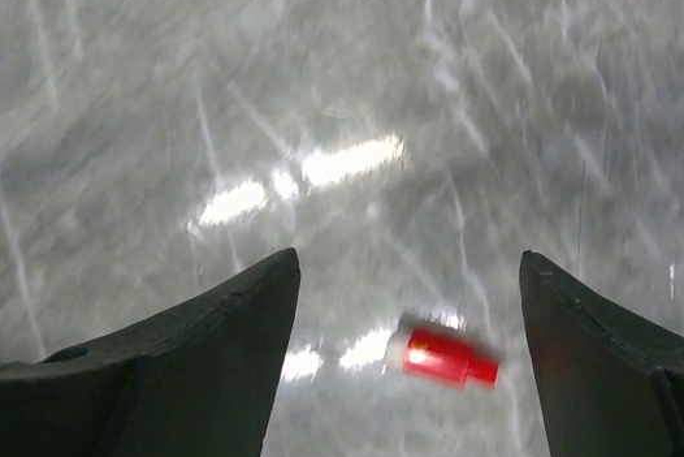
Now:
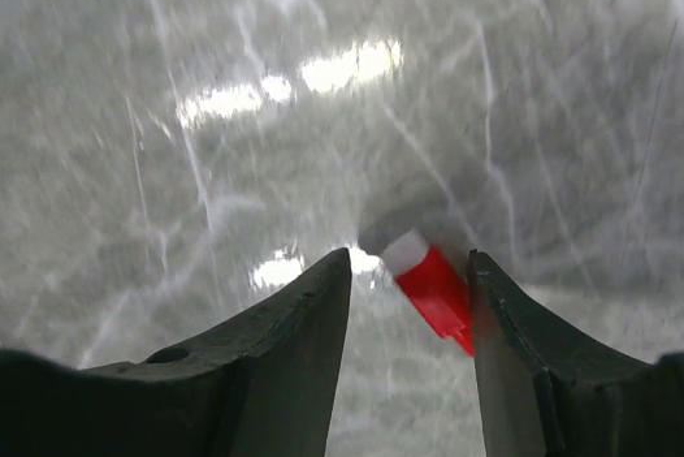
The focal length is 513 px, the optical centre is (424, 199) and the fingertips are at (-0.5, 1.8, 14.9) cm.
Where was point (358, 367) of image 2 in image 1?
[375, 443]
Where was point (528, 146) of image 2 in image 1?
[492, 256]
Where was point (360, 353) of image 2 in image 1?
[377, 430]
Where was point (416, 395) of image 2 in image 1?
out of view
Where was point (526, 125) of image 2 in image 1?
[489, 240]
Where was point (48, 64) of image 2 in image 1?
[131, 212]
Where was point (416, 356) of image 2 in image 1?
[422, 428]
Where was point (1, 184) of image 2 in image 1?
[86, 305]
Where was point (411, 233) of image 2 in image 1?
[411, 326]
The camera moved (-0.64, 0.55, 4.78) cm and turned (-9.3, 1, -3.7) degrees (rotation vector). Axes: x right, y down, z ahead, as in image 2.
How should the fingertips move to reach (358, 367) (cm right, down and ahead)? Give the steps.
In image 1: (375, 443)
Lens distortion: small
Without the rotation = (375, 443) rotated by (9.3, -1, 3.7) degrees = (357, 344)
Parallax in y = 344 − 367 = -23 px
Pixels from centre = 344 − 199 = 145 px
Depth = (focal length × move down − pixels from centre × move ahead) / parallax = (513 × 0.55 − 145 × 4.78) / (-23) = (282.15 − 693.1) / (-23) = -410.95 / (-23) = 17.9 cm
Right of the camera = (x − centre x) × depth / focal length = (358 − 424) × 17.9 / 513 = -2.3 cm
Down from the camera = (y − centre y) × depth / focal length = (367 − 199) × 17.9 / 513 = 5.9 cm
Offset = (right, down, depth) − fingertips = (-2.3, 5.9, 17.9) − (-0.5, 1.8, 14.9) = (-1.8, 4.1, 3.0) cm
Between the fingers? no
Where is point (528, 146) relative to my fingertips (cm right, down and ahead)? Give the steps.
In image 1: (492, 256)
Lens distortion: small
Without the rotation = (492, 256) rotated by (9.3, -1, 3.7) degrees = (481, 176)
Parallax in x = 481 − 528 = -47 px
Pixels from centre = 481 − 424 = 57 px
Depth = (focal length × move right − pixels from centre × move ahead) / parallax = (513 × (-0.64) − 57 × 4.78) / (-47) = (-328.32 − 272.46) / (-47) = -600.78 / (-47) = 12.8 cm
Right of the camera = (x − centre x) × depth / focal length = (528 − 424) × 12.8 / 513 = 2.6 cm
Down from the camera = (y − centre y) × depth / focal length = (146 − 199) × 12.8 / 513 = -1.3 cm
Offset = (right, down, depth) − fingertips = (2.6, -1.3, 12.8) − (-0.5, 1.8, 14.9) = (3.1, -3.1, -2.1) cm
Between the fingers? no
